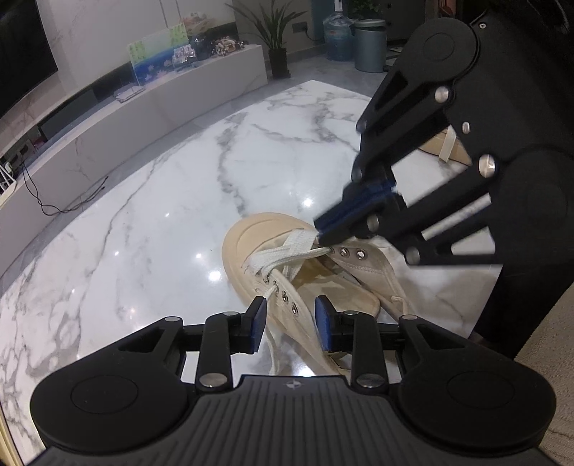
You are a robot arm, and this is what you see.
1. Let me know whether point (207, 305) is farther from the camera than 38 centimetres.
No
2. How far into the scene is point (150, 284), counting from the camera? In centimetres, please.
It's about 30.2 centimetres away.
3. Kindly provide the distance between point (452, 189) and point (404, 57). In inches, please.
Best guess: 2.9 inches.
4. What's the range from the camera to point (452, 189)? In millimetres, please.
Estimated at 92 millimetres.
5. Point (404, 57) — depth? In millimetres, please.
Roughly 105 millimetres.
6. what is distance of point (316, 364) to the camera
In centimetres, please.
Somewhere near 23.1 centimetres.
